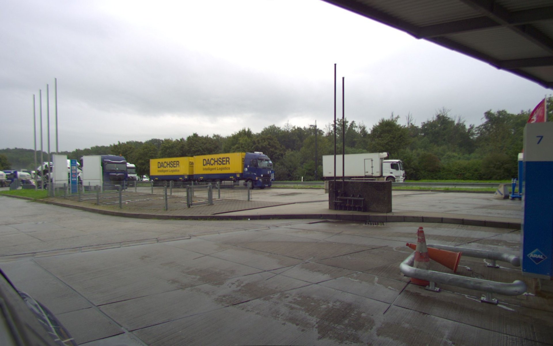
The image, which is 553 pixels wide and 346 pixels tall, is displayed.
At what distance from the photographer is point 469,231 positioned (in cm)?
716

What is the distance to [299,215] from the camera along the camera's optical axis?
9.53 meters

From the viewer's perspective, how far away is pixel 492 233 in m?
7.06

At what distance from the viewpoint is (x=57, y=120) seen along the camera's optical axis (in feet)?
82.9

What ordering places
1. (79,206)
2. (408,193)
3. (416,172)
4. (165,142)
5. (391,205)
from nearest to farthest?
(391,205)
(79,206)
(408,193)
(416,172)
(165,142)

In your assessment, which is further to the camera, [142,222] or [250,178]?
[250,178]

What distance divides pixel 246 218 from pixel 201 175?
88.3ft

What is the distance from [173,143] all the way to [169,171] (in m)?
27.5

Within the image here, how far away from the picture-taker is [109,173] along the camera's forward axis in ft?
95.5

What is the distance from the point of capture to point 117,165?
29963 millimetres

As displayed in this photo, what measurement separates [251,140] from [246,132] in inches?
88.3

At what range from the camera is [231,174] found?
32.4 m

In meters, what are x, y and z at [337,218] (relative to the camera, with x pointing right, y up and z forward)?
(2.12, -1.46, 9.38)

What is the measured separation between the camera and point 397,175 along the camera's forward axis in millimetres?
34538

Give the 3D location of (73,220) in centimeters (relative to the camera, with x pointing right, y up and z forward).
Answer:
(-722, -169, 1041)

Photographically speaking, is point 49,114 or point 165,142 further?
point 165,142

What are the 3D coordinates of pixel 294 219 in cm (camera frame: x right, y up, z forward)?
(73, -151, 949)

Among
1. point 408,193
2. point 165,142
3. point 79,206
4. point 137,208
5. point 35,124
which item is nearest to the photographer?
point 137,208

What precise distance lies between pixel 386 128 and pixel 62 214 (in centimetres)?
4182

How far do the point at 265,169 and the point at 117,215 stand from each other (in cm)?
2061

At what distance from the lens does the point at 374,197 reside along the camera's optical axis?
9.75 meters

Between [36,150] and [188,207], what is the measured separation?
28.3m

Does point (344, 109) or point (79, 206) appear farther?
point (79, 206)
